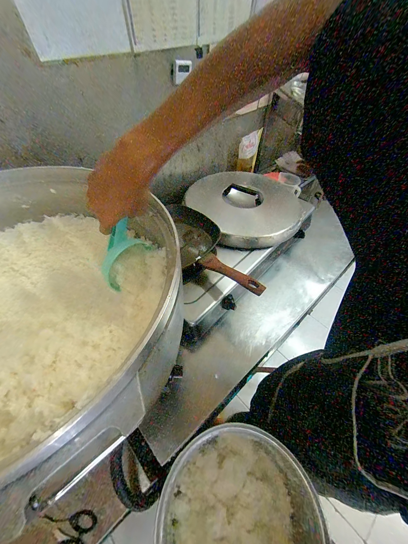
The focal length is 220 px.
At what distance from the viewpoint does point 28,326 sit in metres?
0.389

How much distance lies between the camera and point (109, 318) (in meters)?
0.371

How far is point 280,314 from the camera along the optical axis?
68.9 cm

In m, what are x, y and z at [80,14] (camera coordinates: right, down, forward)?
(-0.250, -0.520, 0.439)

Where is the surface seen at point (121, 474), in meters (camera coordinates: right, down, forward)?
(-0.158, 0.387, 0.416)

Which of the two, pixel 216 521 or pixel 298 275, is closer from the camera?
pixel 216 521

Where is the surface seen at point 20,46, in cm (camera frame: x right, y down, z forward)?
(-34.7, -42.7, 41.0)

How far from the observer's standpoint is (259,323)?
26.56 inches

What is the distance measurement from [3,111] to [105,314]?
1.564 ft

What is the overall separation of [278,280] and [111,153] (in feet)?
2.166

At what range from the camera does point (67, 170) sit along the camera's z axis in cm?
42.3

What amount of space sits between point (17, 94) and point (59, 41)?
0.136 m

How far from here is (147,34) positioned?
525 millimetres

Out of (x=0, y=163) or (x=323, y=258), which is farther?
(x=323, y=258)

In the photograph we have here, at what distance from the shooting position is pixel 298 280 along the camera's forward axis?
2.509 ft

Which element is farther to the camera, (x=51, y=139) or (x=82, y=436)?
(x=51, y=139)

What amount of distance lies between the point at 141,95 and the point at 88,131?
191mm

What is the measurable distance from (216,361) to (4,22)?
819mm

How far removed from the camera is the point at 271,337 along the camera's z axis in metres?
0.646

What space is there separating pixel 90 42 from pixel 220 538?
45.54 inches

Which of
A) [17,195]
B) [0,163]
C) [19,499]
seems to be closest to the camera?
[19,499]

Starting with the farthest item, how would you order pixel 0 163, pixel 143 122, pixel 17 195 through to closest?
pixel 143 122, pixel 0 163, pixel 17 195

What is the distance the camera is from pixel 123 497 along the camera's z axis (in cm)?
39.7
